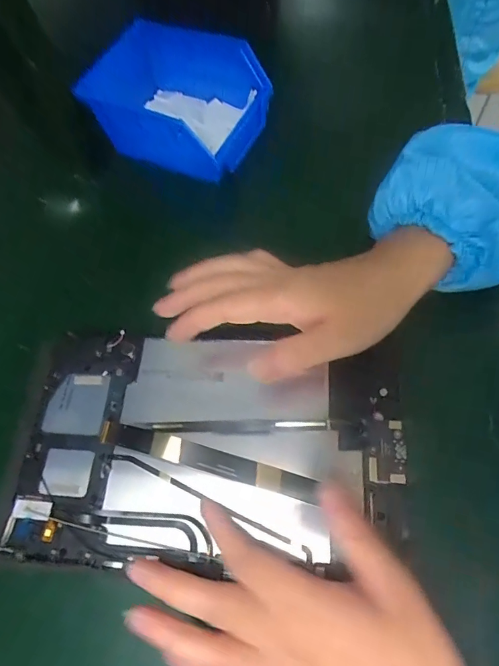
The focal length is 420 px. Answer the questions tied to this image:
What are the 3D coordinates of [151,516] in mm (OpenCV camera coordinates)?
(-60, 112, 255)

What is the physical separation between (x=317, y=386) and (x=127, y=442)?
0.124m

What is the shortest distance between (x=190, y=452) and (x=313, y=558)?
0.301 ft

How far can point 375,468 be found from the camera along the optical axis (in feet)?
0.820

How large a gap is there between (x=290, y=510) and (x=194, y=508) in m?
0.058

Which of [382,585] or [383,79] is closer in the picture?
[382,585]

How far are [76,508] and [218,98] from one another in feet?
1.247

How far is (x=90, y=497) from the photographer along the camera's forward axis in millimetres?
261

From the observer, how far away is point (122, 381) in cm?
29.1

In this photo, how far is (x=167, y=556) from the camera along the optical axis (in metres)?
0.244

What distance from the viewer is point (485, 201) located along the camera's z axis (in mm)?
258

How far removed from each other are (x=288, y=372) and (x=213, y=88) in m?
0.314

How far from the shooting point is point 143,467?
10.40 inches

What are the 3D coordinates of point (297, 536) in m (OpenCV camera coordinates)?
(0.028, 0.118, 0.242)

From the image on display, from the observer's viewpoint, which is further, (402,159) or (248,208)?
(248,208)

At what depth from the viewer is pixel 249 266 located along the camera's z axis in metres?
0.277

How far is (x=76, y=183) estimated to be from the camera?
395 millimetres

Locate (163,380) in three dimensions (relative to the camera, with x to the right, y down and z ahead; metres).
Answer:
(-0.059, 0.033, 0.288)

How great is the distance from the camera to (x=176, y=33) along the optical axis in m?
0.388

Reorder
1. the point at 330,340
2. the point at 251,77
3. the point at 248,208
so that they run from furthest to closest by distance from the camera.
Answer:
1. the point at 248,208
2. the point at 251,77
3. the point at 330,340

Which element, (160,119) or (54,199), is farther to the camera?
(54,199)

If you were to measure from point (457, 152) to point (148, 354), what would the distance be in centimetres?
25.0

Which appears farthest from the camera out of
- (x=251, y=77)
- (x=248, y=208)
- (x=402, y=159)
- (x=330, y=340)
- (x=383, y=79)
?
(x=383, y=79)
